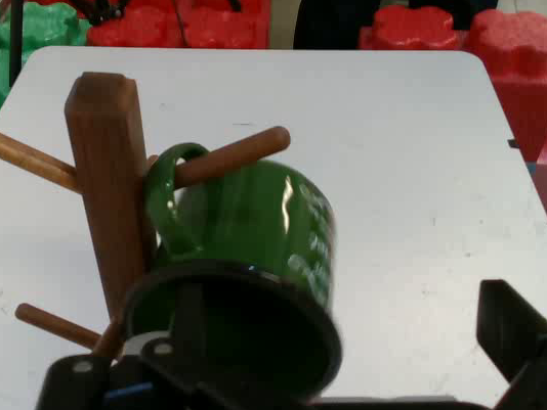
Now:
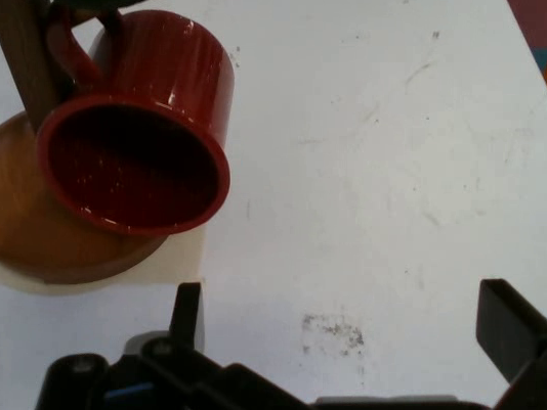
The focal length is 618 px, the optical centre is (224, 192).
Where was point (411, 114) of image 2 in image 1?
[479, 389]
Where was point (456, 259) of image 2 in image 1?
out of view
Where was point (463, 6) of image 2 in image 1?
[523, 264]
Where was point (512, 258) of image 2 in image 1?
out of view
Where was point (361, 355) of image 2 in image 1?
out of view
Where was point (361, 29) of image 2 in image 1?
[426, 282]
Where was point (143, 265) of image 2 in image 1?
out of view
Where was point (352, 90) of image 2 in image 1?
[421, 355]
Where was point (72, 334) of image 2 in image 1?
out of view
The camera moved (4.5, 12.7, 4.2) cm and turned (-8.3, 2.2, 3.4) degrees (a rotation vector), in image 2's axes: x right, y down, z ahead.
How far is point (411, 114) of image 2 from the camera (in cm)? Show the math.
Same point in image 1: (479, 389)
Lens distortion: small
With the camera's turn undone = (479, 389) rotated by (8.3, -2.2, -3.4) degrees = (452, 278)
Shift in y = 278 - 114 = 164 px
Pixels from centre = 278 - 192 = 86 px
Depth = (focal length · move down - pixels from centre · move ahead) / shift = (618 · 12.7 - 86 · 4.2) / 164 = (7848.6 - 361.2) / 164 = 7487.4 / 164 = 45.7 cm
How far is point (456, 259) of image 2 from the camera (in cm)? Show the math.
Same point in image 1: out of view, so can't triangulate
Depth by eye ≈ 37.9 cm
